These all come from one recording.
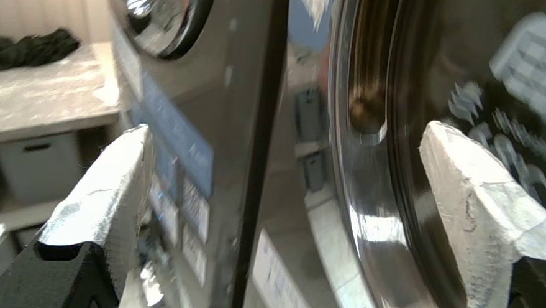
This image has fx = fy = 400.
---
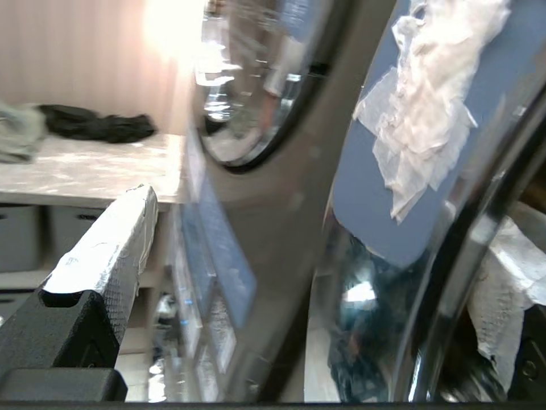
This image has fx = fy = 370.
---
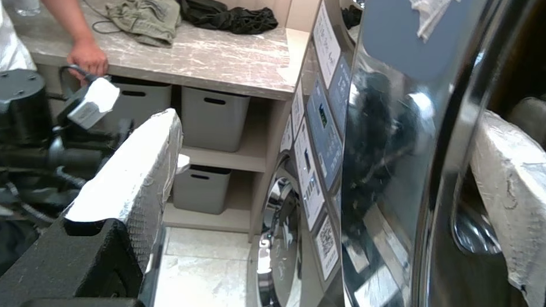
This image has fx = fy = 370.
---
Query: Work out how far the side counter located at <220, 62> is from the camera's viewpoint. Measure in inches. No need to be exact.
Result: 48 inches
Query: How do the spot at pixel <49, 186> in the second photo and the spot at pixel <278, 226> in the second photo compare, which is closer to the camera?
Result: the spot at pixel <278, 226> in the second photo
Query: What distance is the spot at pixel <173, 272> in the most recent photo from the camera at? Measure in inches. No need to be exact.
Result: 65 inches
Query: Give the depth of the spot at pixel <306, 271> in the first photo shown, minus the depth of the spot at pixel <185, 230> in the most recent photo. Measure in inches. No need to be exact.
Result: -55 inches
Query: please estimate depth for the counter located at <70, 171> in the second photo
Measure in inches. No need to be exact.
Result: 42 inches
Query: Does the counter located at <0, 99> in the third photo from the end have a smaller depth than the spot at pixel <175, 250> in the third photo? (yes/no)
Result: yes
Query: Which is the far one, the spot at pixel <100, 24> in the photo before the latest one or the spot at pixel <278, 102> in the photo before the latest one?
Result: the spot at pixel <100, 24> in the photo before the latest one
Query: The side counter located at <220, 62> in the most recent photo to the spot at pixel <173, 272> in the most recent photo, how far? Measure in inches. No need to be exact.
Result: 37 inches
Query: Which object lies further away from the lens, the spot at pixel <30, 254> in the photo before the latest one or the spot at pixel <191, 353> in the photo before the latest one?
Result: the spot at pixel <30, 254> in the photo before the latest one
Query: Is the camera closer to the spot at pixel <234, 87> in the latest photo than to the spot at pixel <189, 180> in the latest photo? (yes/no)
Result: yes
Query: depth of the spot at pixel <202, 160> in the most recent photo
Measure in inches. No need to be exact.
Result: 57 inches
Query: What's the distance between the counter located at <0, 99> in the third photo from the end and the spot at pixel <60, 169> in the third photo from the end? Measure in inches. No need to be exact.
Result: 11 inches
